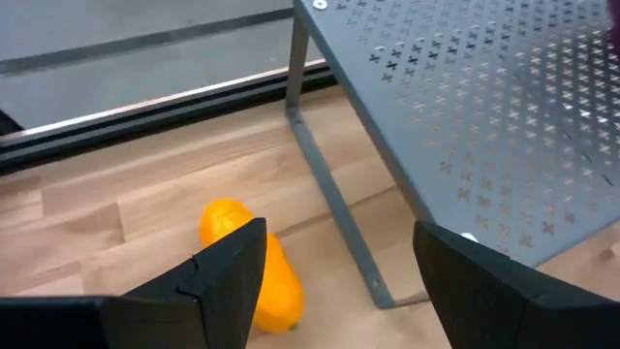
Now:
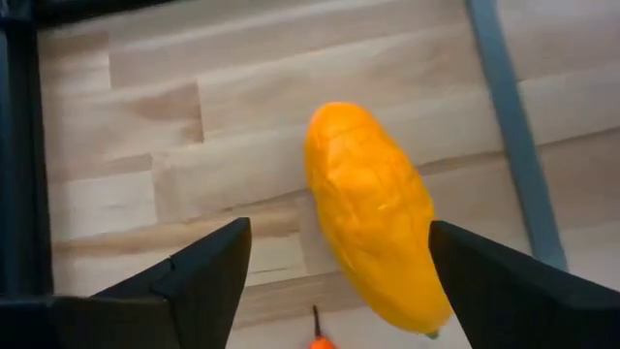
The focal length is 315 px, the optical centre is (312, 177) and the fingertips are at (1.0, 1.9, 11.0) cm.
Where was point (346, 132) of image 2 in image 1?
[223, 215]
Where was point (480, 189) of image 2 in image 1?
[319, 239]
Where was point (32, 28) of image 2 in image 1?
out of view
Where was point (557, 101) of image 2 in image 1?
[354, 178]
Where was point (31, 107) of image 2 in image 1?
out of view
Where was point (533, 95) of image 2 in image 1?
[340, 177]
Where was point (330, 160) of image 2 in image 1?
[214, 234]
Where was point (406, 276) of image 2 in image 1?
[268, 294]
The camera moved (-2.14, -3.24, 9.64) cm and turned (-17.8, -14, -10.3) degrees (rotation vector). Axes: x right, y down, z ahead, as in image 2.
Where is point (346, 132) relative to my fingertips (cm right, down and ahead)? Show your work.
Same point in image 1: (223, 215)
Lens distortion: small
Corrected for the turn = (223, 215) rotated by (17.8, 14, 10.3) degrees = (305, 107)
Parallax in x = 305 - 346 = -41 px
Pixels from centre = 305 - 312 = -7 px
Depth = (focal length * move right - pixels from centre * move ahead) / parallax = (315 * (-2.14) - (-7) * 9.64) / (-41) = (-674.1 - (-67.48)) / (-41) = -606.62 / (-41) = 14.8 cm
Right of the camera = (x - centre x) * depth / focal length = (346 - 312) * 14.8 / 315 = 1.6 cm
Down from the camera = (y - centre y) * depth / focal length = (132 - 177) * 14.8 / 315 = -2.1 cm
From the fingertips = (right, down, depth) - fingertips = (1.6, -2.1, 14.8) - (1.0, 1.9, 11.0) = (0.6, -4.0, 3.8) cm
Between the fingers? no
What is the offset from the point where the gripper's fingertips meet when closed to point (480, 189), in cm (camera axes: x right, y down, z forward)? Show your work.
Same point in image 1: (319, 239)
Lens distortion: small
Corrected for the turn = (319, 239) rotated by (17.8, 14, 10.3) degrees = (395, 148)
Parallax in x = 395 - 480 = -85 px
Pixels from centre = 395 - 312 = 83 px
Depth = (focal length * move right - pixels from centre * move ahead) / parallax = (315 * (-2.14) - 83 * 9.64) / (-85) = (-674.1 - 800.12) / (-85) = -1474.22 / (-85) = 17.3 cm
Right of the camera = (x - centre x) * depth / focal length = (480 - 312) * 17.3 / 315 = 9.2 cm
Down from the camera = (y - centre y) * depth / focal length = (189 - 177) * 17.3 / 315 = 0.7 cm
From the fingertips = (right, down, depth) - fingertips = (9.2, 0.7, 17.3) - (1.0, 1.9, 11.0) = (8.2, -1.2, 6.3) cm
Between the fingers? no
